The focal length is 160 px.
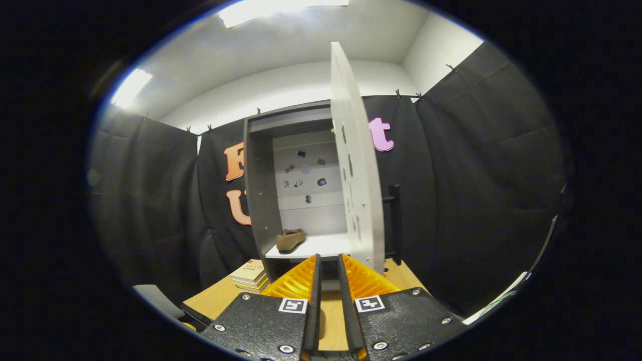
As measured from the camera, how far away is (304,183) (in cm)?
82.6

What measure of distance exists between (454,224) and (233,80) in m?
2.60

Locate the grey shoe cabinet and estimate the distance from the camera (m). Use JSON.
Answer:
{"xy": [261, 200], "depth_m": 0.621}

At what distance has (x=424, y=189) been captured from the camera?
929mm

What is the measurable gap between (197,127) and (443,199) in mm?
2384

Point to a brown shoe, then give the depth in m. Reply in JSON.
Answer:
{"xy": [290, 239], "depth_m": 0.558}

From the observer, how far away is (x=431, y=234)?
35.95 inches

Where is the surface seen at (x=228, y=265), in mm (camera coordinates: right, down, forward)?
(-776, 720, 1004)

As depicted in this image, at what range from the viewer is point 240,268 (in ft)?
2.41

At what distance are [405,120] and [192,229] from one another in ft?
5.74

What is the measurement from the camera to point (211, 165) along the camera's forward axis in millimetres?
1016

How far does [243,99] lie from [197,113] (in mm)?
736

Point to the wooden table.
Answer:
(215, 300)

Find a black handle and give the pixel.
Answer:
(395, 220)

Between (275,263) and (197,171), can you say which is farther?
(197,171)

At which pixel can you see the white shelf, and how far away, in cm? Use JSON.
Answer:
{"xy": [326, 245], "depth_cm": 60.5}

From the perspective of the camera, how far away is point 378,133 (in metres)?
1.00

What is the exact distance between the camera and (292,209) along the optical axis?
2.670 feet

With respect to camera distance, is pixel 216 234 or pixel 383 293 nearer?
pixel 383 293

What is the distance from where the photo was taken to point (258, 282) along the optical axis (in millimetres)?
637

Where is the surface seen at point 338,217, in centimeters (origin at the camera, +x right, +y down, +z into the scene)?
(6.4, 17.2, 80.1)

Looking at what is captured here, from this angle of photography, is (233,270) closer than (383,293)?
No
